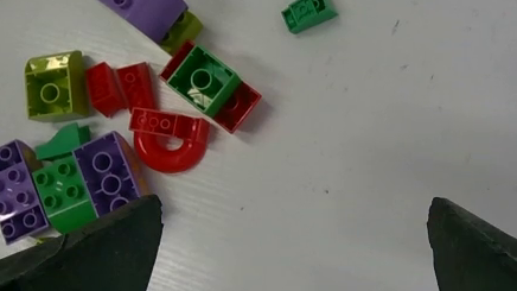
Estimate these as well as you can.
### After a 90-degree clockwise rotation of the image, is the red arch positioned above or below the lone green brick at pixel 311,10?
above

### If I push the red arch from its right side, will it move away from the centre or toward the centre of the photo?
away from the centre

### If you slide a sheet of paper down over the printed photo from its top edge, which of the lone green brick at pixel 311,10 or the red arch gets hidden first?
the lone green brick

